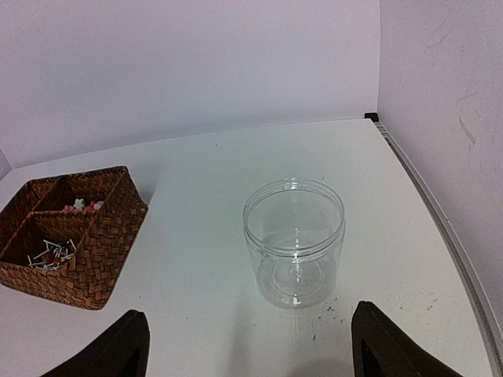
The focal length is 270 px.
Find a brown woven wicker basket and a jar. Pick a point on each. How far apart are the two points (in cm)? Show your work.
Brown woven wicker basket: pixel (102, 235), depth ~ 28.3 cm
Jar: pixel (294, 223), depth ~ 29.5 cm
Difference across the image ~ 22.2 cm
Depth difference = 29.5 - 28.3 = 1.2 cm
Straight-line distance = sqrt(difference across the image**2 + depth difference**2) = sqrt(22.2**2 + 1.2**2) = 22.2 cm
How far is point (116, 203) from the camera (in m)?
0.320
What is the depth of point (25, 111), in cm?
57.8
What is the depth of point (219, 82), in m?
0.533
